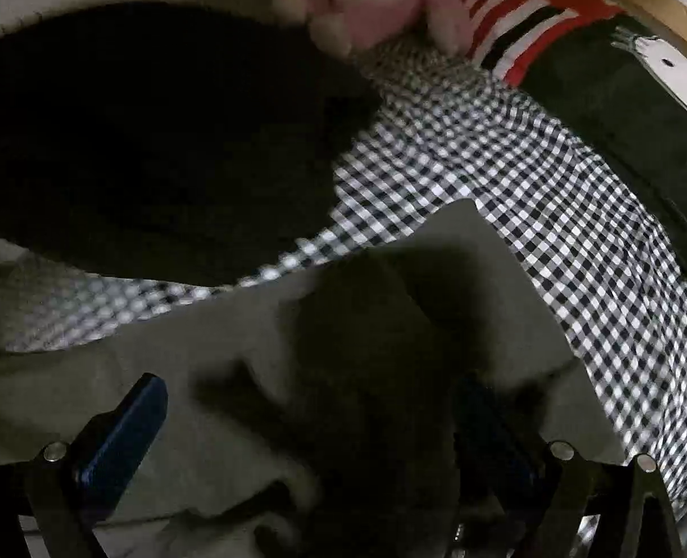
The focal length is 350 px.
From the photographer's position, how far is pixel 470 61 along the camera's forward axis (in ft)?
1.221

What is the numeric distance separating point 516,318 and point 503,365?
0.107 ft

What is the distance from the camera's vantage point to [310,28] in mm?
332

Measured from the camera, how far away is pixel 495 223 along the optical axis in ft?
0.782

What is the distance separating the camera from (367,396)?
0.585 ft

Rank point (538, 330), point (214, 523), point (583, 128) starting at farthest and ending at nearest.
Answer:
point (583, 128) → point (538, 330) → point (214, 523)

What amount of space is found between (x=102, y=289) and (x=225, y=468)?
15.6cm

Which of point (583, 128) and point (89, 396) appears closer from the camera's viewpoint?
point (89, 396)

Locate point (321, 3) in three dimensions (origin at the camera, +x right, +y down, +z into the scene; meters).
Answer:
(-0.017, -0.344, 0.337)

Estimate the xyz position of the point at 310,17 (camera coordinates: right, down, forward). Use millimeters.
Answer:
(-31, -311, 332)

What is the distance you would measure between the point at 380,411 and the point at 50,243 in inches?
8.86

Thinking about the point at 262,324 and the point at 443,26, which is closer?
the point at 262,324

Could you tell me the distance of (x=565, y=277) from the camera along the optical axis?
0.702ft

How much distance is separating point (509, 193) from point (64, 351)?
340 millimetres

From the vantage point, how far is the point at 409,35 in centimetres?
39.0

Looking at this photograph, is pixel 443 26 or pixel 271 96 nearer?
pixel 271 96

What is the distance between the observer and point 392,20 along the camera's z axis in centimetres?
34.9

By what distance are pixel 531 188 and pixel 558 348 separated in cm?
13.7

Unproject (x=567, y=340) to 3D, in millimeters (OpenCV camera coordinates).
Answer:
(146, 38, 191)

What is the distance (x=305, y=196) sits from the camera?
220 millimetres

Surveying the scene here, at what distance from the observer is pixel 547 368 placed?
18.2 cm

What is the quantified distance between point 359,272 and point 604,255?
198 mm

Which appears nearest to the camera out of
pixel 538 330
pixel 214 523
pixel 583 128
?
pixel 214 523
